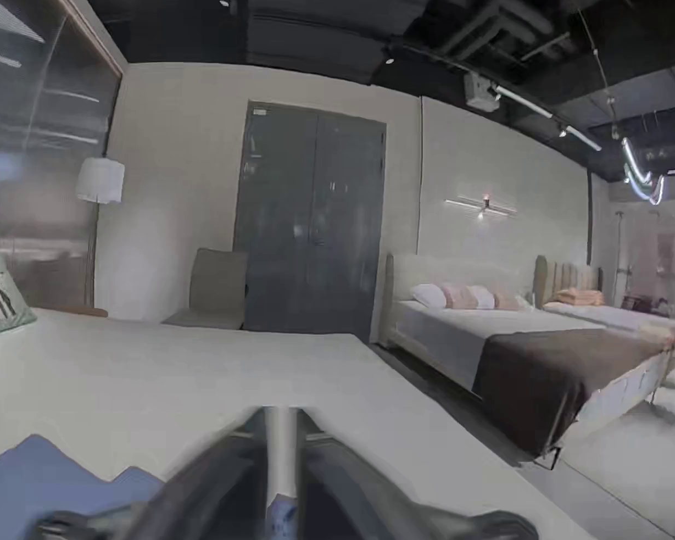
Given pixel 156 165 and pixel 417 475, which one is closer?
pixel 417 475

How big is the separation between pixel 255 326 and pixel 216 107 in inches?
86.13

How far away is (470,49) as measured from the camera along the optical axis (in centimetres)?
288.7

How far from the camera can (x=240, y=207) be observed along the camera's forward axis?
2763 millimetres

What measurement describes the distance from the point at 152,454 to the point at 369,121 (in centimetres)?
334.9

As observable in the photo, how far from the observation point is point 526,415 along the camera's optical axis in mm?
1291

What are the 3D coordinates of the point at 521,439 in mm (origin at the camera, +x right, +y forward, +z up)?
(972, 1284, -838)

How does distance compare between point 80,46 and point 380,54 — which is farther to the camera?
point 380,54

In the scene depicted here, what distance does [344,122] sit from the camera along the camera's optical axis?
9.860ft

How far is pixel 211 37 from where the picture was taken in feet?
8.261

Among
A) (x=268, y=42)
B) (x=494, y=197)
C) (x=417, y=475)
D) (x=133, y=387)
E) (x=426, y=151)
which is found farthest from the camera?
(x=494, y=197)

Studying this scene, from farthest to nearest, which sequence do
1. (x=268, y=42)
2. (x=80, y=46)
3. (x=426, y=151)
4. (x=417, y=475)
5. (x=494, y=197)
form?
(x=494, y=197) → (x=426, y=151) → (x=268, y=42) → (x=80, y=46) → (x=417, y=475)

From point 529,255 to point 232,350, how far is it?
4204 millimetres

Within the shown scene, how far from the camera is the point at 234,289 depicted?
6.347ft

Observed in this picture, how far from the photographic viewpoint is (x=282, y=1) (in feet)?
5.905

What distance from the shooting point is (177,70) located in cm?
245.5

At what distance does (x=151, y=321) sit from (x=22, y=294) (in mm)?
1290

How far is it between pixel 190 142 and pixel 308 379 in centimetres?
262.3

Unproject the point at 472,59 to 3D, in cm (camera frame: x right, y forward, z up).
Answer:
(188.0, 330.5, 272.0)

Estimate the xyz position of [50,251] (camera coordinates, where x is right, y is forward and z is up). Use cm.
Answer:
(-208.8, 162.8, 14.6)

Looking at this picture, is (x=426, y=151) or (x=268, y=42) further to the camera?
(x=426, y=151)

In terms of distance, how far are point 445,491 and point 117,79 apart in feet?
12.448

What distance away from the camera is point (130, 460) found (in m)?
0.377
